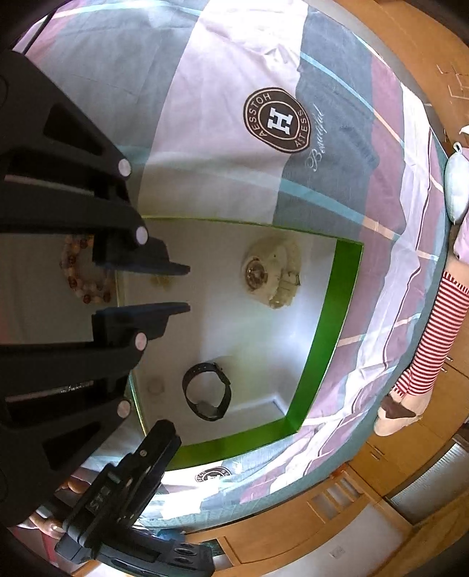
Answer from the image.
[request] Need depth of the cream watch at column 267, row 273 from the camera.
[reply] 7.5 inches
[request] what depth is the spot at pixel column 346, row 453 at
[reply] 34.5 inches
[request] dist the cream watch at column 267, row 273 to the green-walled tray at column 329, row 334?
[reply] 4.1 inches
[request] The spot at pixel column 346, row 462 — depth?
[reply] 41.1 inches
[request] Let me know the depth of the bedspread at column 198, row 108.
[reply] 5.7 inches
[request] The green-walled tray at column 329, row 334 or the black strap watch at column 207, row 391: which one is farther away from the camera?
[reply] The black strap watch
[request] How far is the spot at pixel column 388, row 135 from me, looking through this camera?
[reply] 9.5 inches
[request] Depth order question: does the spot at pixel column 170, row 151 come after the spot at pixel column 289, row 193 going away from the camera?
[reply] No
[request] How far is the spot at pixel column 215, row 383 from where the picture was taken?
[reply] 10.2 inches
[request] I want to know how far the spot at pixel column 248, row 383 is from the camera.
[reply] 11.1 inches
